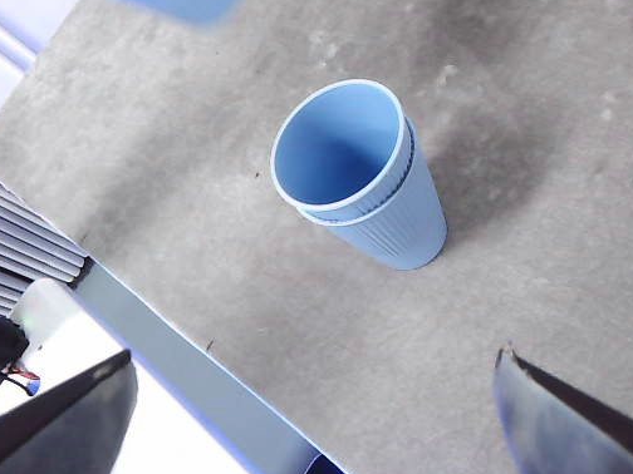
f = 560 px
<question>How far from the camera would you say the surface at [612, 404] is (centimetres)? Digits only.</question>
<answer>31.3</answer>
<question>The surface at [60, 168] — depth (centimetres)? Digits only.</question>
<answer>66.5</answer>
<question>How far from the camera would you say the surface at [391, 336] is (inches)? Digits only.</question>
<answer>15.4</answer>
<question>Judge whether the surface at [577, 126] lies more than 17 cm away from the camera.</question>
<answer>Yes.</answer>
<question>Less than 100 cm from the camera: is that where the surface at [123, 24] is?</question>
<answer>Yes.</answer>
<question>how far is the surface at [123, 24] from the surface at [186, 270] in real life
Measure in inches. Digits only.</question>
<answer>15.5</answer>
